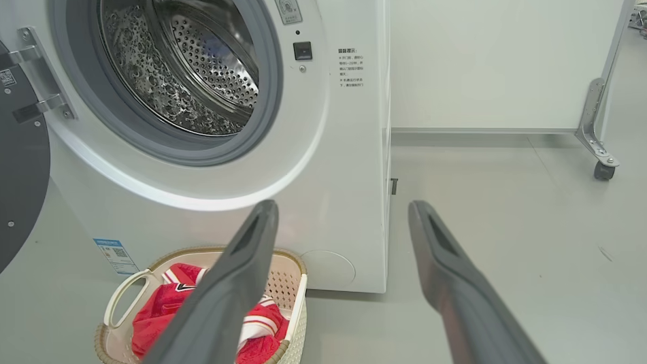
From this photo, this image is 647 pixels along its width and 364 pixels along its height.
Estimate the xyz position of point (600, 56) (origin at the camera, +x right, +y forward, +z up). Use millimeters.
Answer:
(730, 860, 333)

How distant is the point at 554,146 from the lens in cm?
105.4

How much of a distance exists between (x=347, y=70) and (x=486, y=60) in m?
0.696

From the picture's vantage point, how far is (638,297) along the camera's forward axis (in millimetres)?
562

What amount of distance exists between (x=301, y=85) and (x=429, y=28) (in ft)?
2.068

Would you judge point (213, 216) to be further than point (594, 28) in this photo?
No

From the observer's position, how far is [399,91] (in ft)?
3.324

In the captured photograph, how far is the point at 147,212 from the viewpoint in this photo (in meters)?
0.586

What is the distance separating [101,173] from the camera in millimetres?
556

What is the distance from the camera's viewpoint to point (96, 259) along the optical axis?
827 mm

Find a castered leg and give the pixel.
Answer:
(595,139)

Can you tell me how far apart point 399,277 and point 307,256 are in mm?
218

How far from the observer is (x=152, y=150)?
534 mm

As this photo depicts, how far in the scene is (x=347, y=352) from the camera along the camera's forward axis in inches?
21.66

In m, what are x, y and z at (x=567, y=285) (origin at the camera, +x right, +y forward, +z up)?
(0.473, 0.610, -0.200)

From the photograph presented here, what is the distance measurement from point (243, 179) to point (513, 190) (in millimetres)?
735

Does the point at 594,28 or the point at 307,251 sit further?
the point at 594,28

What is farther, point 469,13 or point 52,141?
point 469,13
